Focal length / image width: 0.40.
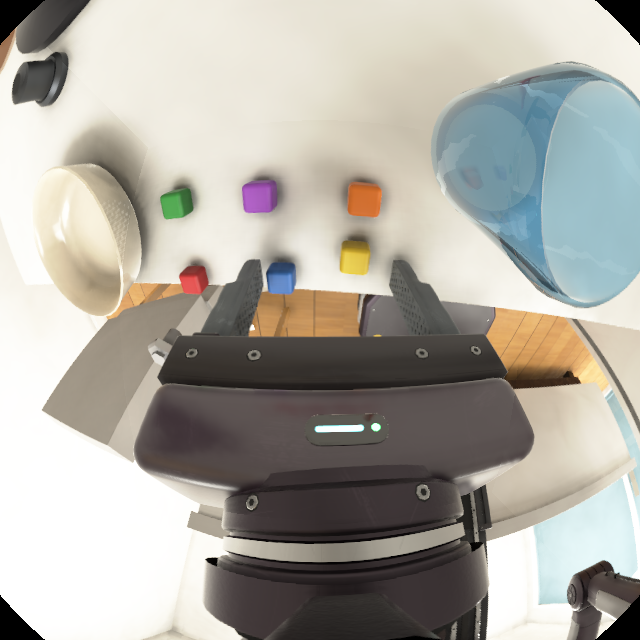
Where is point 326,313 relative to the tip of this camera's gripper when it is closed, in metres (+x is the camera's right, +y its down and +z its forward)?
(0.025, 0.001, 1.011)

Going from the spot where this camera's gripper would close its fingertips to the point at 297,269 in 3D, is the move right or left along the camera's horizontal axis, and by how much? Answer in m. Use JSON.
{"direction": "left", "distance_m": 0.020}

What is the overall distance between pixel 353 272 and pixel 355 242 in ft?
0.062

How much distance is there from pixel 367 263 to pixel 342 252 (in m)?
0.016

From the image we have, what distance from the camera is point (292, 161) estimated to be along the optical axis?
127 millimetres

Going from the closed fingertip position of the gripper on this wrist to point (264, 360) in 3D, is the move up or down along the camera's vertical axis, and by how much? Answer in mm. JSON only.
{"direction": "down", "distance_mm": 43}

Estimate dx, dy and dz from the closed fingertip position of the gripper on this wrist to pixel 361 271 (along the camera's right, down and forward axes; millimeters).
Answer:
(21, 1, -9)

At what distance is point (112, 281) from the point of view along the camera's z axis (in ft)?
0.603

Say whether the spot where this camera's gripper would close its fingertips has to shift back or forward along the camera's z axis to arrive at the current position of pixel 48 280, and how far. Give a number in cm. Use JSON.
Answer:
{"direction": "forward", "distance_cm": 4.1}

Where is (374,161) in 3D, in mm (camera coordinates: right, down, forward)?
(31, -90, 122)

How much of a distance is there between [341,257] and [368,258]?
1.6 cm

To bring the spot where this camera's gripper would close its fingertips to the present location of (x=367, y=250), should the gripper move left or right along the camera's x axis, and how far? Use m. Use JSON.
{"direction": "right", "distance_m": 0.023}

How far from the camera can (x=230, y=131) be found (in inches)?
4.53

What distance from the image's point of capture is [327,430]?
53 mm

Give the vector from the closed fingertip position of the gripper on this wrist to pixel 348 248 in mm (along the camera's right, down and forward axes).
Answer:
(12, -11, -17)

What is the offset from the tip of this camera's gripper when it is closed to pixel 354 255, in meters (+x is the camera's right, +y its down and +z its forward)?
(0.016, -0.007, -0.016)

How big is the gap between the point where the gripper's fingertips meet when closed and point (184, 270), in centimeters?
10.6

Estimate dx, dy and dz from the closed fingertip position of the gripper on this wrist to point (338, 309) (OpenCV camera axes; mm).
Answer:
(79, -17, 989)

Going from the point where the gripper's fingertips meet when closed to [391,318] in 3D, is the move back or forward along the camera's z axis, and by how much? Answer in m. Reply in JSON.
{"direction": "forward", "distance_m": 0.667}

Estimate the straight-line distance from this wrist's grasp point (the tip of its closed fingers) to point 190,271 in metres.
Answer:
0.100
